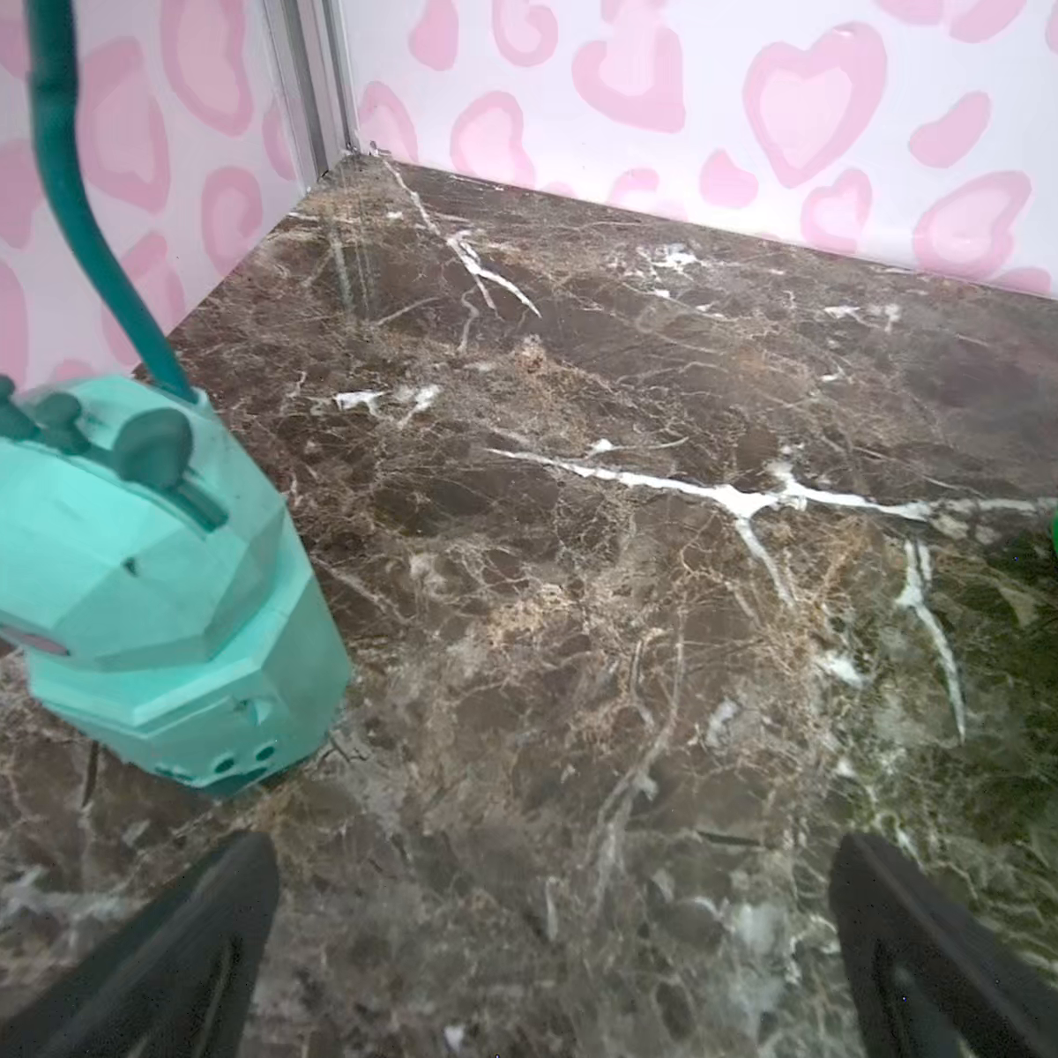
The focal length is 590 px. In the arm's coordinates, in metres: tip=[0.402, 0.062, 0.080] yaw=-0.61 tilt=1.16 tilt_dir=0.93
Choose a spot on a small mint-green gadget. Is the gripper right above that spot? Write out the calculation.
Small mint-green gadget: at (128, 586)
Spot straight below the gripper: (537, 928)
Offset right in the image ≈ -0.073 m
Offset up in the image ≈ 0.035 m
Image right, in the arm's axes = (cos(yaw), sin(yaw)) = (cos(-0.61), sin(-0.61)) = (0.820, -0.573)
Image up, in the arm's axes = (-sin(yaw), cos(yaw)) = (0.573, 0.820)
Move = offset right × image right + offset up × image up = -0.073 × (0.820, -0.573) + 0.035 × (0.573, 0.820) = (-0.040, 0.071) m
Target = tip + move = (0.402, 0.062) + (-0.040, 0.071) = (0.362, 0.133) m
Distance to move = √((-0.040)² + 0.071²) = 0.081 m
Lined up (within 0.02 m)? 0.081 ≥ 0.02, so no
